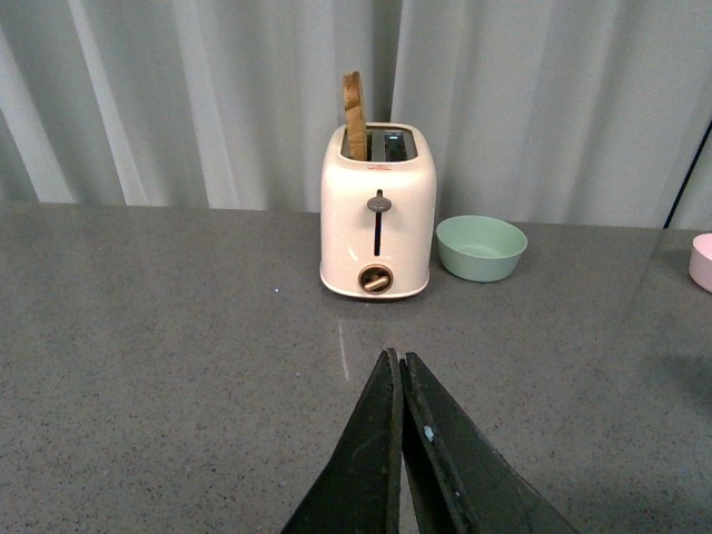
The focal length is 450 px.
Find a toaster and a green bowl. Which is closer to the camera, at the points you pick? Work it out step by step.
Toaster: pixel (376, 199), depth ≈ 43.8 cm
Green bowl: pixel (481, 247), depth ≈ 65.4 cm
Compare the depths: 43.8 < 65.4
Closer to the camera: toaster
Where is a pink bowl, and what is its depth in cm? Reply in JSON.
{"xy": [701, 260], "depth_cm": 57.5}
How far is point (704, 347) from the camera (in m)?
0.481
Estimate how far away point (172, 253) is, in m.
0.640
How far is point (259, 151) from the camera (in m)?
0.712
